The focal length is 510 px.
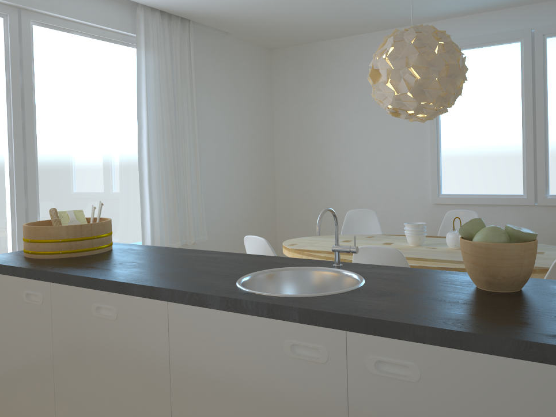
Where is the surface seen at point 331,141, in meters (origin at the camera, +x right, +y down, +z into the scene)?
(0.60, -0.74, 5.65)

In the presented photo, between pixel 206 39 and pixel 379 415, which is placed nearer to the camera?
pixel 379 415

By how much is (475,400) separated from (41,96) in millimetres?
3561

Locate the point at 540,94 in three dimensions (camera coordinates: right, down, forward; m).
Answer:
(2.32, -1.01, 4.44)

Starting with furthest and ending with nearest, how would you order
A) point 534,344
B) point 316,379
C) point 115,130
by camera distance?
point 115,130 → point 316,379 → point 534,344

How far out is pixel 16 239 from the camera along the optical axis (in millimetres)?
3548

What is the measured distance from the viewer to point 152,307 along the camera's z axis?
1623 millimetres

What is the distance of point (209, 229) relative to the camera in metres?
5.13

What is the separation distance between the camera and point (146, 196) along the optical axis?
4336mm

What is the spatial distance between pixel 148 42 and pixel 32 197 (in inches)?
64.5

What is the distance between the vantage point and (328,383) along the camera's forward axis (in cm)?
130

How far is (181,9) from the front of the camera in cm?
435

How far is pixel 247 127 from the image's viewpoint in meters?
5.61

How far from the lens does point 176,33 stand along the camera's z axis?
458cm

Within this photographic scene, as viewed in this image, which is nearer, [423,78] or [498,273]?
[498,273]

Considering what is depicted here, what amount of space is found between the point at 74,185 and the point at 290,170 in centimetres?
268

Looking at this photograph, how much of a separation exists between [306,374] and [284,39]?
4.74 m

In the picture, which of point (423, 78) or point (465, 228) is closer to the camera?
point (465, 228)

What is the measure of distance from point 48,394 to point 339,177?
411 cm

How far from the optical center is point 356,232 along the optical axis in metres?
4.64

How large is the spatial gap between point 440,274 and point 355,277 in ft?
0.89

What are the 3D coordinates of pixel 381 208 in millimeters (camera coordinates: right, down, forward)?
(1100, -5, 5401)

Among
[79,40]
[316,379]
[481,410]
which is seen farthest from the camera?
[79,40]
